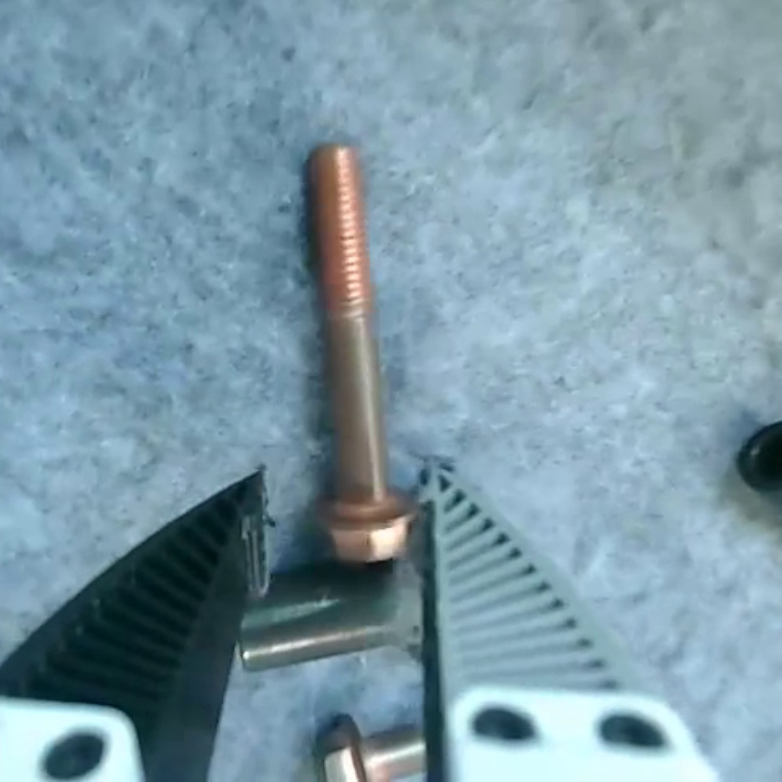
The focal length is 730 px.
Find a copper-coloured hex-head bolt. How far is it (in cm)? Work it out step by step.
Pixel: (370, 517)
Opposite edges: (354, 151), (371, 559)
Size in pixels = sqrt((371 - 354)^2 + (559 - 151)^2) = 408 px
Real size: about 7.4 cm
Depth = focal length * real size / size in pixels = 730 * 7.4 / 408 = 13.2 cm
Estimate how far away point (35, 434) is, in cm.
13.2
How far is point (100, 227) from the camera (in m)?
0.127
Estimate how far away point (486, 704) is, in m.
0.077
